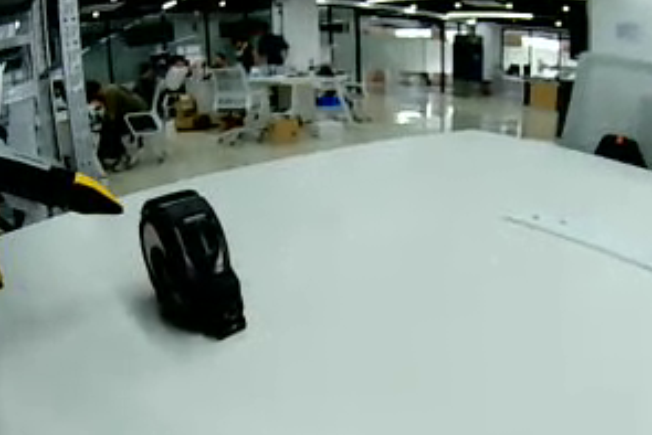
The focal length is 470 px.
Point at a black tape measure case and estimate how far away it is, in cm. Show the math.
Pixel: (195, 281)
Edges: (169, 195), (209, 333)
Size in the image = √((209 − 169)² + (333 − 195)²) = 144 px
Physical size ≈ 9.9 cm
Depth = focal length × physical size / size in the image = 470 × 9.9 / 144 = 32.3 cm
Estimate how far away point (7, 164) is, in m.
0.285
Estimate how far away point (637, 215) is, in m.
0.517
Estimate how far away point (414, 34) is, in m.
4.836
